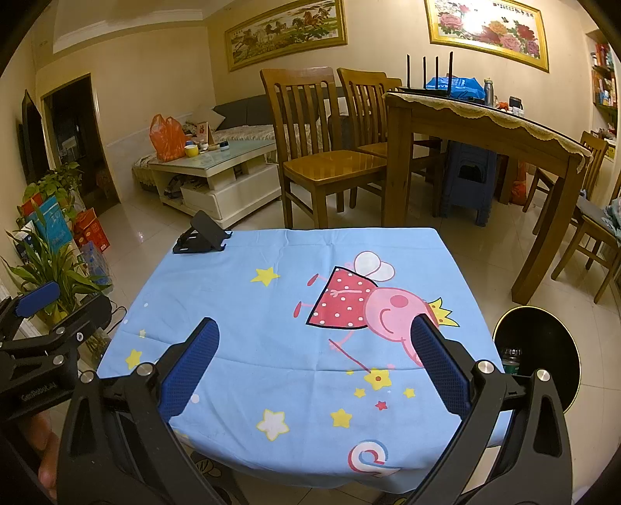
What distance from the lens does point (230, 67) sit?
2.560m

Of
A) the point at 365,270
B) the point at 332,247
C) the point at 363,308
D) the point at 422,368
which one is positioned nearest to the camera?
the point at 422,368

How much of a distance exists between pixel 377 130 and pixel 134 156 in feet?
9.746

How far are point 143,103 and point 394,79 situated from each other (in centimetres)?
304.6

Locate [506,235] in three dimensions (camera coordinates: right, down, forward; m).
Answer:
(1.303, -0.102, 1.223)

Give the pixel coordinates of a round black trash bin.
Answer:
(539, 357)

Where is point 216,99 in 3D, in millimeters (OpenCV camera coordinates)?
(-1543, -2403, 3013)

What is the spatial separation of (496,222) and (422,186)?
706 millimetres

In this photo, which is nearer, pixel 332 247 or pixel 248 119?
pixel 332 247

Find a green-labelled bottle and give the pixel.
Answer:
(512, 359)

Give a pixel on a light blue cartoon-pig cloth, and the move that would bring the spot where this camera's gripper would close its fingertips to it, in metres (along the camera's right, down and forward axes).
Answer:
[272,311], offset (-0.066, 0.058, 0.234)

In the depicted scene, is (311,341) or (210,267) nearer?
(311,341)

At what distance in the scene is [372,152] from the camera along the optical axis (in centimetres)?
120.5

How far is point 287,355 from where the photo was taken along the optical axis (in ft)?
0.980

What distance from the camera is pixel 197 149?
1.503m

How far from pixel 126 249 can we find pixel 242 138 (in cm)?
144.9

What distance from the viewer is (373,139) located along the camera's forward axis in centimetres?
138.9

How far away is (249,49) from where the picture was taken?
2.267m

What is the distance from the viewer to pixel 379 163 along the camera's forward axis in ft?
3.307

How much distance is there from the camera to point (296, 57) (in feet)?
6.887
